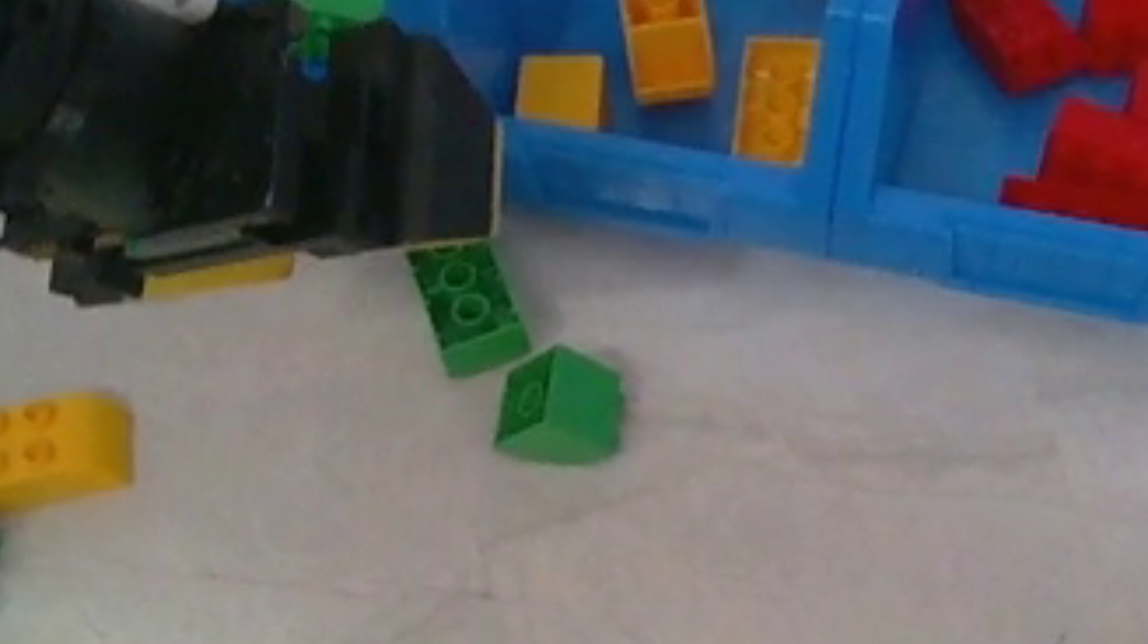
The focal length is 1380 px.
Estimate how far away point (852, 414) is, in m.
0.491
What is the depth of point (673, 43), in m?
0.541
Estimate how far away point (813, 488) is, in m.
0.477
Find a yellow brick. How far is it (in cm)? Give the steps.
Location: (43, 449)
Edge pixels: (29, 405), (51, 500)
Size in pixels = sqrt((51 - 29)^2 + (500 - 405)^2) = 98 px
Real size ≈ 3.5 cm
Distance from the camera = focal length * real size / size in pixels = 1380 * 3.5 / 98 = 49.3 cm
